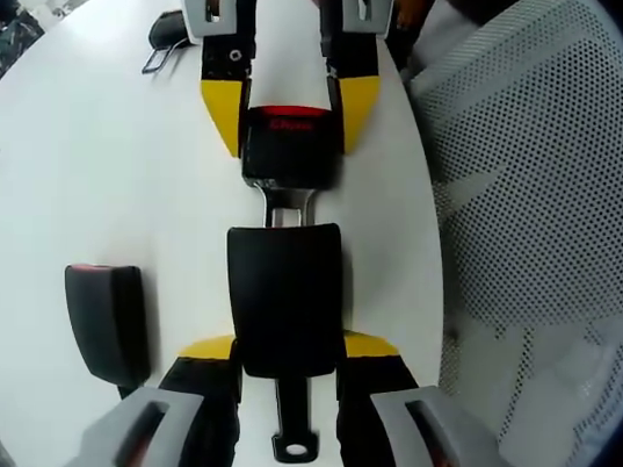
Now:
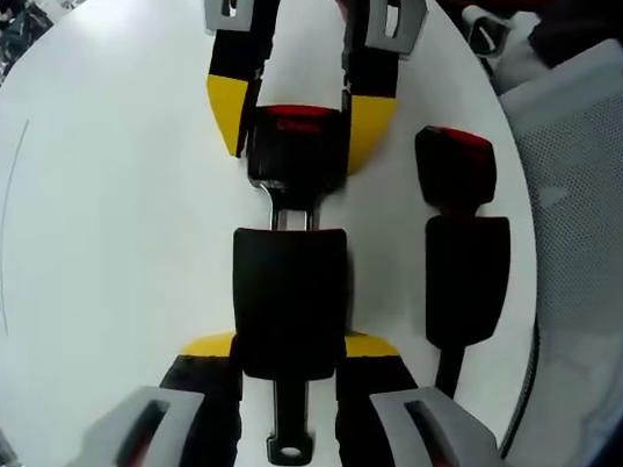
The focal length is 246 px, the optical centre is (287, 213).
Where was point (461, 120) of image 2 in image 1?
hidden
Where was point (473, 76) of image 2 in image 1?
hidden
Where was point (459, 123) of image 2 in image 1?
hidden
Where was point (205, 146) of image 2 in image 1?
[82, 184]
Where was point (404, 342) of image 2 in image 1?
hidden
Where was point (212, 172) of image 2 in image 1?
[83, 205]
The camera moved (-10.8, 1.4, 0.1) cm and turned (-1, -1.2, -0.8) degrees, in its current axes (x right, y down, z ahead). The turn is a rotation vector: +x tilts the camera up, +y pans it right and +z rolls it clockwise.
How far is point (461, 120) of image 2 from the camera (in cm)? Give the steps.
Match in image 1: hidden, so can't triangulate
Depth ≈ 14.5 cm
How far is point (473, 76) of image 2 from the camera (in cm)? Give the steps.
Match in image 1: hidden, so can't triangulate
Depth ≈ 15.4 cm
